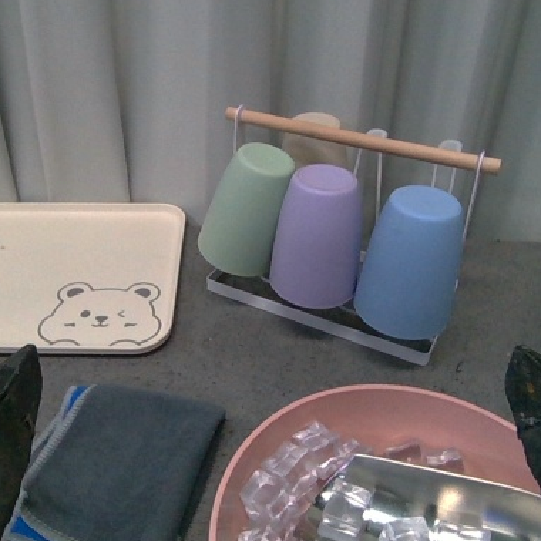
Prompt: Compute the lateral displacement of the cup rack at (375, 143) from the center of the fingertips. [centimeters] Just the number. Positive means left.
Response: -13.4

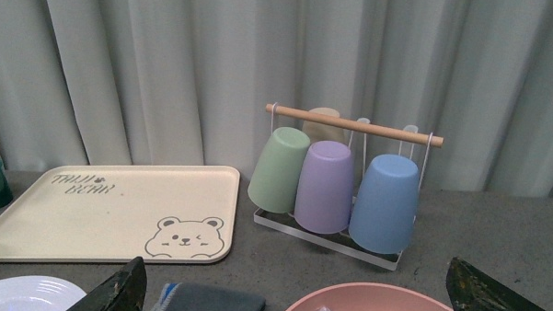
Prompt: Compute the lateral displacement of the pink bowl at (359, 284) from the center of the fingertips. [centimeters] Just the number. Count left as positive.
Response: -8.5

